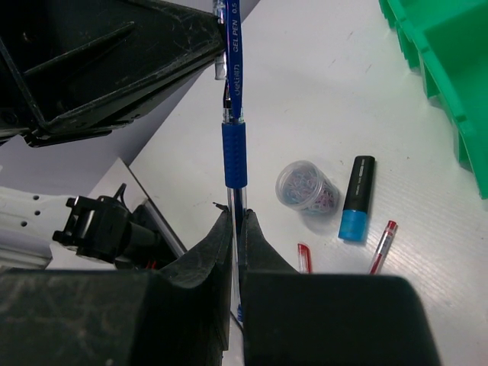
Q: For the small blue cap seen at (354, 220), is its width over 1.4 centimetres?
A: Yes.
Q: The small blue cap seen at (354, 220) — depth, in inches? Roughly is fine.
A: Depth: 13 inches.
